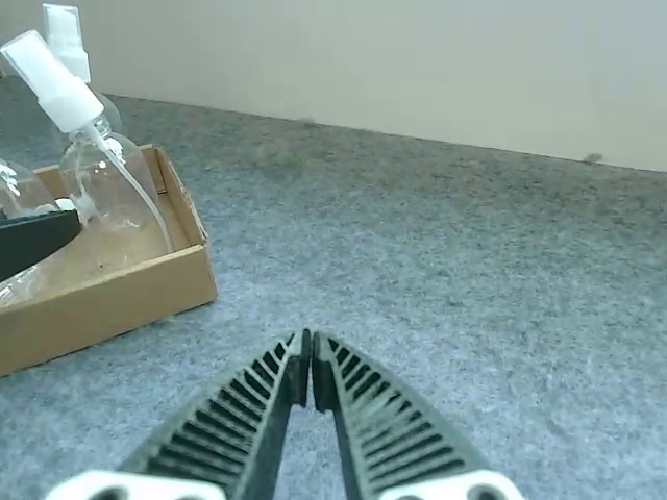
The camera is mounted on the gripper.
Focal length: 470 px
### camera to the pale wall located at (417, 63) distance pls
From the lens, the pale wall located at (417, 63) is about 0.408 m away.

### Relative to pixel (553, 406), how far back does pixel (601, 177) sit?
Relative to pixel (553, 406), pixel (601, 177) is further back by 0.156 m.

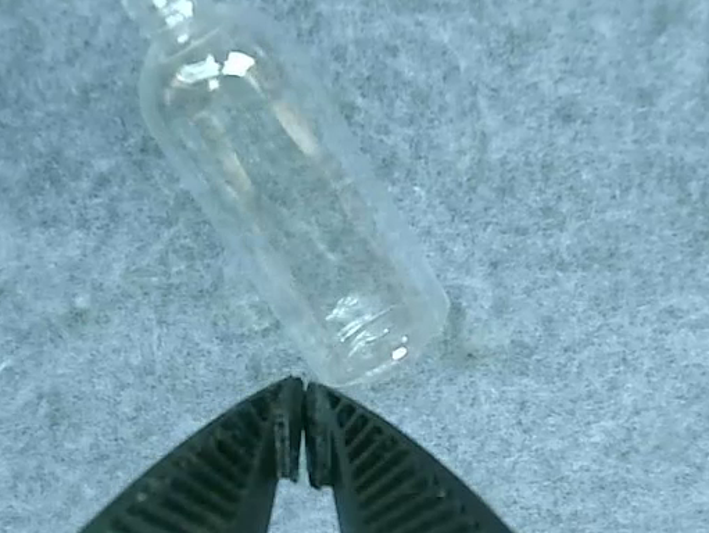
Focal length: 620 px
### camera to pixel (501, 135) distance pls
From the lens, pixel (501, 135) is about 0.175 m away.

